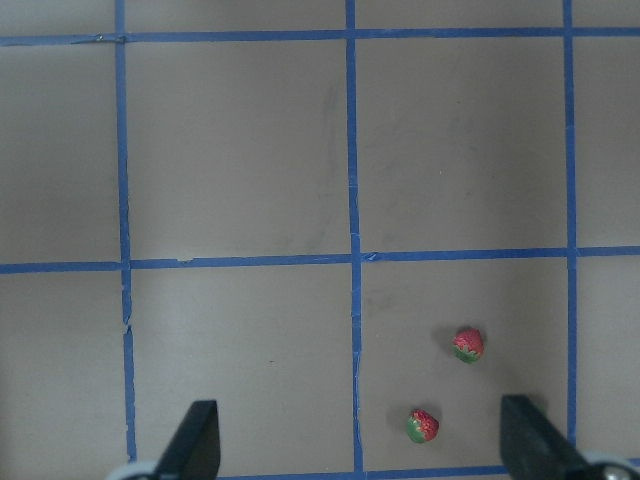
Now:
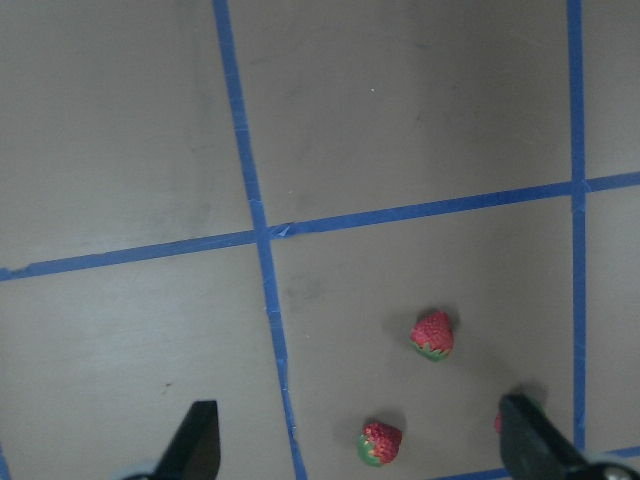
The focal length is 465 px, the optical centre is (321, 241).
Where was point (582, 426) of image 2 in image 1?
[574, 435]
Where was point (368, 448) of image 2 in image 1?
[416, 425]
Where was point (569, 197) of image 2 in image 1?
[565, 258]
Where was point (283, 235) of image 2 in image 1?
[371, 259]
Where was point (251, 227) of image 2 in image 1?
[349, 252]
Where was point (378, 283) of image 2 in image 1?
[431, 303]
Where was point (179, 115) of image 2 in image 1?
[315, 173]
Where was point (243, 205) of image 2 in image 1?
[347, 236]
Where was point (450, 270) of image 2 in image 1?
[482, 299]
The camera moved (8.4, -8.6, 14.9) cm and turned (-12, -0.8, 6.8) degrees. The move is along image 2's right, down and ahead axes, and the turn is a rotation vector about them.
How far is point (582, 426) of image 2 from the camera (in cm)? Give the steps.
Match in image 1: (574, 435)
Lens distortion: small
Corrected for the turn = (574, 435) rotated by (12, 0.8, -6.8) degrees = (583, 300)
Shift in y = 300 - 426 = -126 px
Pixels from centre = 300 - 241 = 59 px
Depth = (focal length · move down - pixels from centre · move ahead) / shift = (465 · (-8.6) - 59 · 14.9) / (-126) = (-3999 - 879.1) / (-126) = -4878.1 / (-126) = 38.7 cm
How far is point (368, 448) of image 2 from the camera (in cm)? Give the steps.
Match in image 1: (416, 425)
Lens distortion: small
Corrected for the turn = (416, 425) rotated by (12, 0.8, -6.8) degrees = (432, 308)
Shift in y = 308 - 448 = -140 px
Pixels from centre = 308 - 241 = 67 px
Depth = (focal length · move down - pixels from centre · move ahead) / shift = (465 · (-8.6) - 67 · 14.9) / (-140) = (-3999 - 998.3) / (-140) = -4997.3 / (-140) = 35.7 cm
